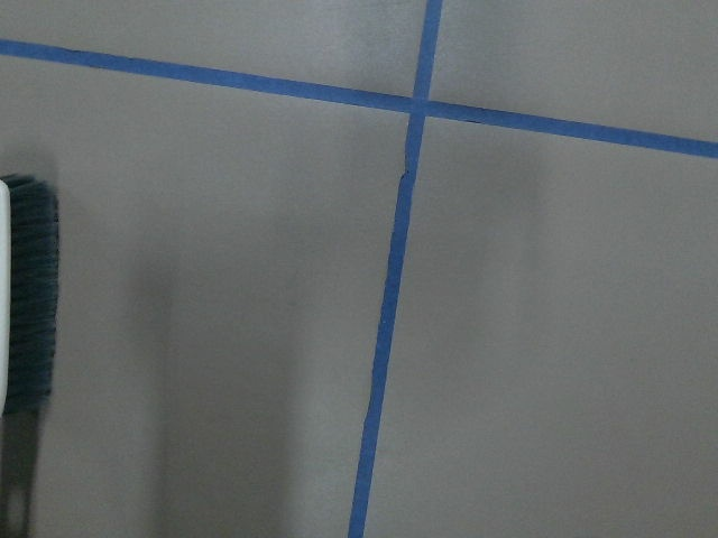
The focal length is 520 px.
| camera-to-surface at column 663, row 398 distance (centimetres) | 33.8 |
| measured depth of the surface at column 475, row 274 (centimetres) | 33.8 |
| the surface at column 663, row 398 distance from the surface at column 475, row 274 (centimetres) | 14.7 |
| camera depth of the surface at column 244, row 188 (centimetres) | 33.9 |
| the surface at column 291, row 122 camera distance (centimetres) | 33.8 |
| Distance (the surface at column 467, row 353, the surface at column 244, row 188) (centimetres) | 18.1 |
